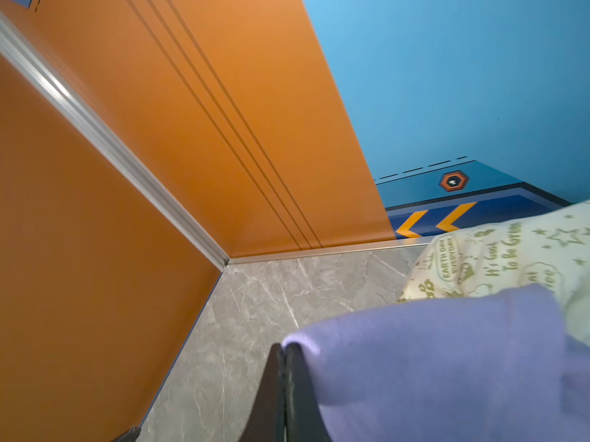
- distance from camera to point (123, 128): 63.6 cm
- point (148, 237) or point (203, 154) farther away: point (148, 237)
- distance from point (406, 145) to point (148, 237): 72.0 cm
- depth to point (49, 316): 53.3 cm
- closer: point (280, 244) or point (406, 145): point (406, 145)
- distance from camera to point (573, 123): 36.7 cm
